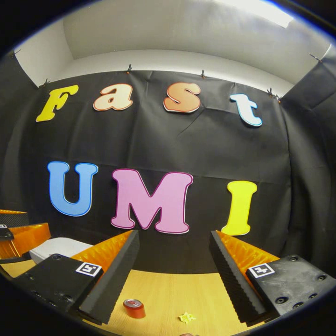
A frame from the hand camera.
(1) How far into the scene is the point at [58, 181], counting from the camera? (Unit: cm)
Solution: Looks like 58.2 cm.
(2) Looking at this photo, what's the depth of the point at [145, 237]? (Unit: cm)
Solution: The depth is 55.8 cm.
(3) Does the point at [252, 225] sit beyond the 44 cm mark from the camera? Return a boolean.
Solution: True
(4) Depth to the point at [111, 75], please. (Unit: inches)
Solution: That's 28.6 in.
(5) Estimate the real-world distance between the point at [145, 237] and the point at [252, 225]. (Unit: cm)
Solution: Close to 49.8 cm.
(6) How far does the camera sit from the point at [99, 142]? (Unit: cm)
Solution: I'd say 62.7 cm.
